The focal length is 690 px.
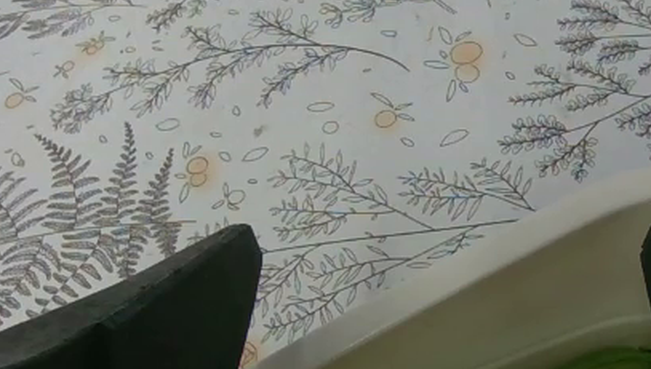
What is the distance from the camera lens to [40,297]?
0.943ft

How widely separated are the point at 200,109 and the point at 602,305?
0.192m

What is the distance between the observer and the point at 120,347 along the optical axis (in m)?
0.097

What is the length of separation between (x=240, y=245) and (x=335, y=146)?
13.2cm

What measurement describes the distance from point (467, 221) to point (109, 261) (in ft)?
0.455

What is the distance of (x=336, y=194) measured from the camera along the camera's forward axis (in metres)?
0.264

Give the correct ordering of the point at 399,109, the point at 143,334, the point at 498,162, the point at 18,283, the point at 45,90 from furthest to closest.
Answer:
the point at 45,90 → the point at 18,283 → the point at 399,109 → the point at 498,162 → the point at 143,334

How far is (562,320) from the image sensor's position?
0.167 m

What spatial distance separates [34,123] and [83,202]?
0.054 m

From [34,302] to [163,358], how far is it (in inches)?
7.75

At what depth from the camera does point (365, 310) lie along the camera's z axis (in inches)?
6.04

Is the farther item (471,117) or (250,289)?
(471,117)

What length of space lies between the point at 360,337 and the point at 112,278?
0.156m

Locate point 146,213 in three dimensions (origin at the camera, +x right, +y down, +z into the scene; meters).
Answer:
(-0.068, 0.011, 0.289)

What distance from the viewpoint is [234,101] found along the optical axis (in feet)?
0.981

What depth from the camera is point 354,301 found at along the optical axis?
24.3 centimetres

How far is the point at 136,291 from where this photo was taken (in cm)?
11.0

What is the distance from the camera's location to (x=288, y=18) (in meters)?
0.310

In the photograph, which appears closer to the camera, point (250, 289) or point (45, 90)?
point (250, 289)

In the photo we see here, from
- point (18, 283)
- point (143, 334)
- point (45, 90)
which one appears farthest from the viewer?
point (45, 90)

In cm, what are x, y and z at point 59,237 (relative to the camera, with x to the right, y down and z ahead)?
(-10.3, 2.0, 29.7)

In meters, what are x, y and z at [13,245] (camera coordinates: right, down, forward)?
(-0.122, 0.024, 0.303)

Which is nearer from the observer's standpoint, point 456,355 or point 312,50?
point 456,355
